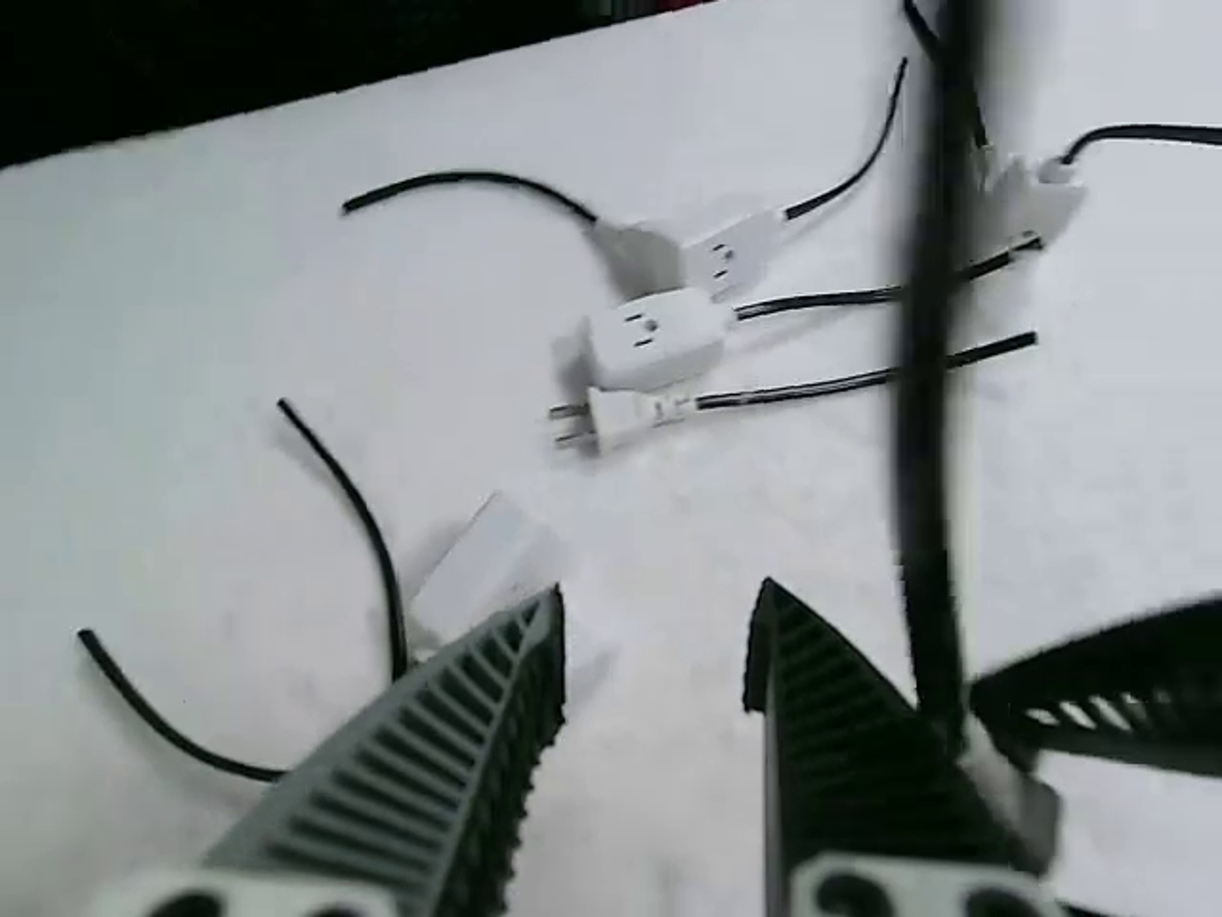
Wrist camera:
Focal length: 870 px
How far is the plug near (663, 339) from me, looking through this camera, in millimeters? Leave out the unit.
287

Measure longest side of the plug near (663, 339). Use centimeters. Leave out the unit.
5

